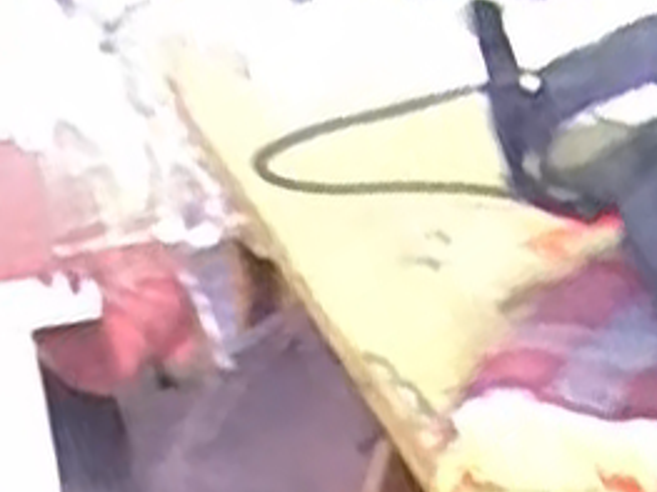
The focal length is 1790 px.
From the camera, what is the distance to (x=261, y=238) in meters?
1.05

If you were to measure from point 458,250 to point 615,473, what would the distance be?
259mm

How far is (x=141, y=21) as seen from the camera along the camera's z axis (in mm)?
1335

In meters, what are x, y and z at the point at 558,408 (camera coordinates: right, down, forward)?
(0.080, 0.057, 0.620)

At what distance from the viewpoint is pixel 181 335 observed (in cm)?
112.8

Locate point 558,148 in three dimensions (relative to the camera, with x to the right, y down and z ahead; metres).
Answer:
(0.095, -0.040, 0.734)

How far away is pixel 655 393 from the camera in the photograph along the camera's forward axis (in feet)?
2.04

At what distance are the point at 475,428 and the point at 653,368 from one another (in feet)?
0.23

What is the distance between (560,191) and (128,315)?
0.42 metres

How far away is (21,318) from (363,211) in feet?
0.97

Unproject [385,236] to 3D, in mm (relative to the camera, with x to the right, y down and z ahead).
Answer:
(27, -5, 844)

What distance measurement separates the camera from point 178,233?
104.2 centimetres

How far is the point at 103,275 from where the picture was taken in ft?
3.49

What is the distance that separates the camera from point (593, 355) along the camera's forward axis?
0.66 meters

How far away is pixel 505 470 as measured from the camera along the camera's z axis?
61.6 centimetres

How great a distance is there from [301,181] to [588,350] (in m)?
0.20

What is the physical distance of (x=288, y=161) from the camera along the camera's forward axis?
0.79m
